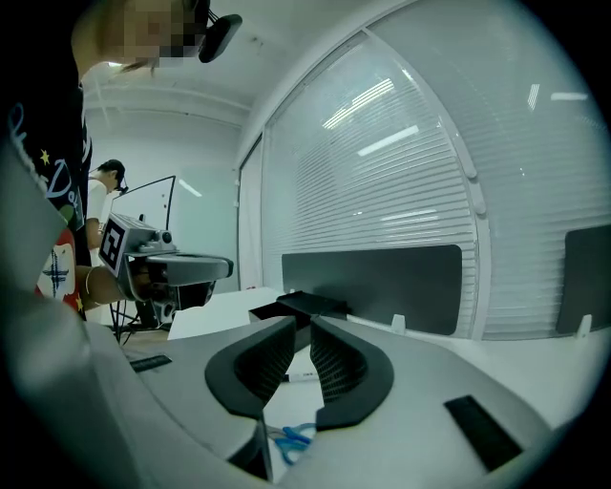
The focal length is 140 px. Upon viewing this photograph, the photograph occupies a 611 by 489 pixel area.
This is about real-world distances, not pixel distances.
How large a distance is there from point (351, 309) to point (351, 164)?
22.05 inches

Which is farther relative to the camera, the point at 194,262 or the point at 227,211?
the point at 227,211

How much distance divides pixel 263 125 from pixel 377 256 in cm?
165.9

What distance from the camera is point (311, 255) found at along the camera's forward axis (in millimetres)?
639

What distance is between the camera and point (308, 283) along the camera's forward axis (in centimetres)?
65.6

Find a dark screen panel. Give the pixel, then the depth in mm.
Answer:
(382, 277), 396 mm

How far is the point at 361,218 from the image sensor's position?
0.50 metres

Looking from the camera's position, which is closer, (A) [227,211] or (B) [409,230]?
(B) [409,230]

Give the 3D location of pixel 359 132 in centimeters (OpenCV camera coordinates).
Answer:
(22.2, -45.6, 48.8)

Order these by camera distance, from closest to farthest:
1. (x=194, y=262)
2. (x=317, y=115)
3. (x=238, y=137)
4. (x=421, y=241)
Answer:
(x=194, y=262)
(x=421, y=241)
(x=317, y=115)
(x=238, y=137)

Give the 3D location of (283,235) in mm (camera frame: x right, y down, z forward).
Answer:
(-146, -48, 922)

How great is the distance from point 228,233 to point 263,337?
80.95 inches

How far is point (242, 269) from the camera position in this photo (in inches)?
73.45

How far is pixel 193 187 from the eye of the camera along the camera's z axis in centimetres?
162.6

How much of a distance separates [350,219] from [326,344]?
1.664 ft

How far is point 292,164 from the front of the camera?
859mm

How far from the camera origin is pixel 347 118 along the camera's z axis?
529 mm

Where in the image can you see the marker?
[298, 377]

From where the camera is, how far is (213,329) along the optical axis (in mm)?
405

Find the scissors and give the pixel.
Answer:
(292, 439)
